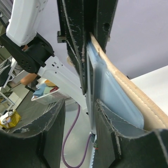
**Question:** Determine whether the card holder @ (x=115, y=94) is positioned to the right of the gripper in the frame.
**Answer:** yes

